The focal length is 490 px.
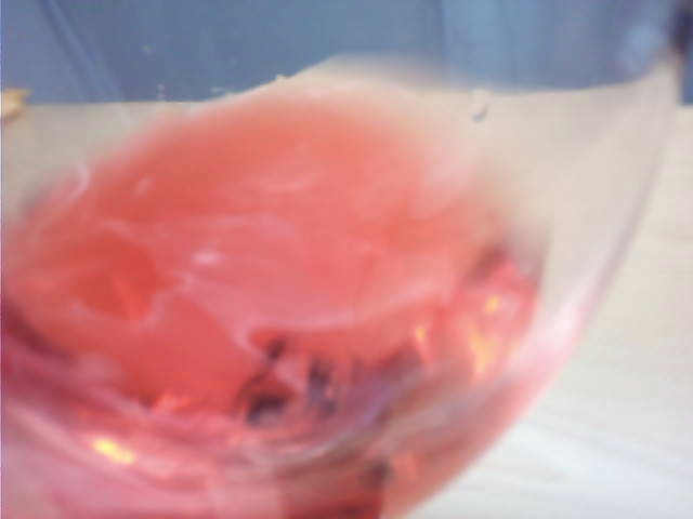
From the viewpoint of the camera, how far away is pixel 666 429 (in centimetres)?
24.6

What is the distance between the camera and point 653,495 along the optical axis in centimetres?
22.4

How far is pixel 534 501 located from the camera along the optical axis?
0.23 m

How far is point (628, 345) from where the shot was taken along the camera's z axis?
285 mm

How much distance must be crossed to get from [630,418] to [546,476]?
0.06m

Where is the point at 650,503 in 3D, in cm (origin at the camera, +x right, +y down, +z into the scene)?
(13.4, 11.1, 22.2)

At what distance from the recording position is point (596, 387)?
0.27m

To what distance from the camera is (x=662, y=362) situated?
27.3 centimetres

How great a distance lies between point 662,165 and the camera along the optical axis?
40.2cm

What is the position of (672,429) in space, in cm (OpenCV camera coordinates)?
(15.9, 8.5, 24.5)

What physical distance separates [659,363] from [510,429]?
3.66 inches

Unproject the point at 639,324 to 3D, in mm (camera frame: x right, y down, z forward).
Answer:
(170, 40, 294)

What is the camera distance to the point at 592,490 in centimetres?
23.1

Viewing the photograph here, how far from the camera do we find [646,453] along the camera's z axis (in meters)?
0.24

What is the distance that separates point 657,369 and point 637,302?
50 millimetres
